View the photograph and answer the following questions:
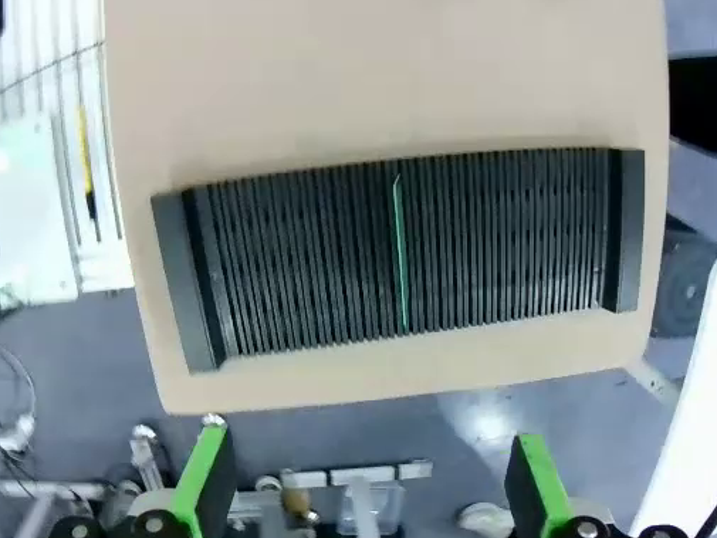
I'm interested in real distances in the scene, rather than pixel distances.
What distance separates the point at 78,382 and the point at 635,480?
2272 millimetres

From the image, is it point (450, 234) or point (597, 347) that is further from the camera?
point (597, 347)

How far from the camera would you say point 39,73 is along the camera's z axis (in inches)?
20.66

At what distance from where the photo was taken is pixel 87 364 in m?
1.414

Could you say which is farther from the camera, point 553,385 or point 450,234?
point 553,385

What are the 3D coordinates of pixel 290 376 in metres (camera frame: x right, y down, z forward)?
(-0.073, 0.115, 0.532)

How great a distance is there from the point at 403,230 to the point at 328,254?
0.246 feet

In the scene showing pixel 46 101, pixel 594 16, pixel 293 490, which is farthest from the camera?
pixel 293 490

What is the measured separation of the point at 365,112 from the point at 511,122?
14.8 centimetres

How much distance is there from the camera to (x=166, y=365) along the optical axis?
51.2 centimetres

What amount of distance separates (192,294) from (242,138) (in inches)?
5.97

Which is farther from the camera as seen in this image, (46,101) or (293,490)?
(293,490)

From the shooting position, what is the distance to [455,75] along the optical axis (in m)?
0.464

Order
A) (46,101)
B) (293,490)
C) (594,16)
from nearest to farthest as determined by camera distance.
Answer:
(594,16), (46,101), (293,490)

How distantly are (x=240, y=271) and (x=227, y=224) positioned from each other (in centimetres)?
4.7

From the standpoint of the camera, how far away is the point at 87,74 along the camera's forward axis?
21.10 inches

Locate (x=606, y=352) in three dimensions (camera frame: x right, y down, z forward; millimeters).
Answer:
(309, 101, 576)

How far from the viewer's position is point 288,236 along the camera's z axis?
469 millimetres

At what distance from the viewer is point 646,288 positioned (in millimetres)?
559

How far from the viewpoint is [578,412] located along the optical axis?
1738 mm

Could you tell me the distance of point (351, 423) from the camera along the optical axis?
1619 mm

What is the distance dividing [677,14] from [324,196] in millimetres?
1548

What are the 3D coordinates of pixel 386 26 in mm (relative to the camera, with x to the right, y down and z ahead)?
(26, -229, 443)
